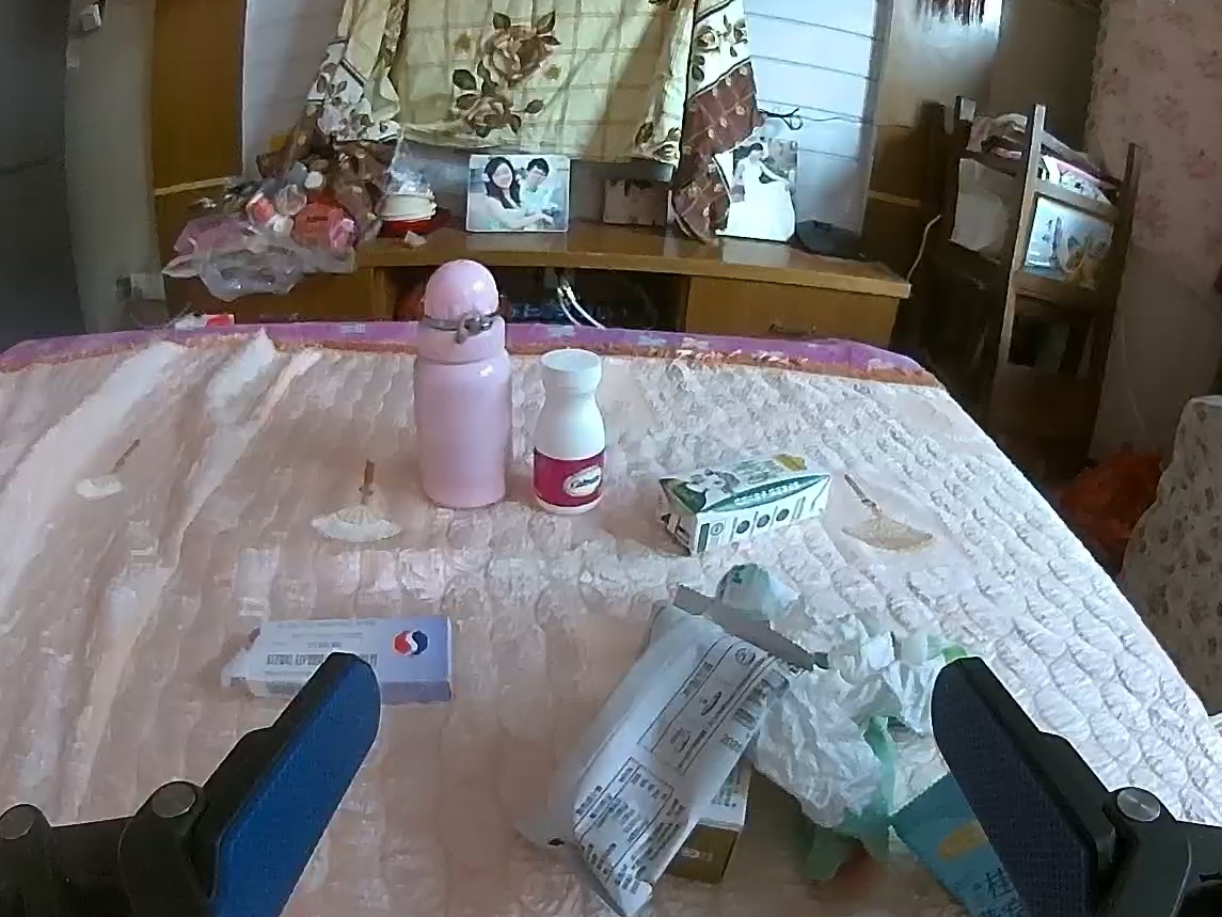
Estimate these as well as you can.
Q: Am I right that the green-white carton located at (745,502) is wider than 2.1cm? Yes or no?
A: Yes.
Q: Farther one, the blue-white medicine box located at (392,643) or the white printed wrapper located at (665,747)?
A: blue-white medicine box
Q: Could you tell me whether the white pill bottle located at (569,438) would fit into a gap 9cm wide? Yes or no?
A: Yes.
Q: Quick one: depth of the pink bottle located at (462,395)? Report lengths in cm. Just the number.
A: 40.4
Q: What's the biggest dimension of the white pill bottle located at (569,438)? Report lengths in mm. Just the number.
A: 111
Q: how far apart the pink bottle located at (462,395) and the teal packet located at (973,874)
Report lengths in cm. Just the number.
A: 38.0
